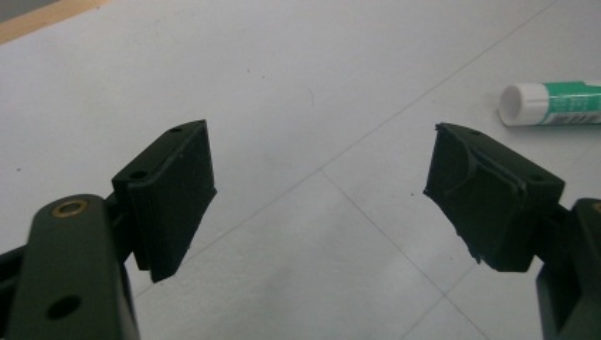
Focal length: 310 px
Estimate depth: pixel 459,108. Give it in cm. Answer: 20.3 cm
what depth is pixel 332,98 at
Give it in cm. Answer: 21.6 cm
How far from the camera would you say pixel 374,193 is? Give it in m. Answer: 0.173 m
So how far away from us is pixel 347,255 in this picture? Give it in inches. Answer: 6.1 in
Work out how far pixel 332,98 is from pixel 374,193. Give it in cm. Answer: 7.9 cm
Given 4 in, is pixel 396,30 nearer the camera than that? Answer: No
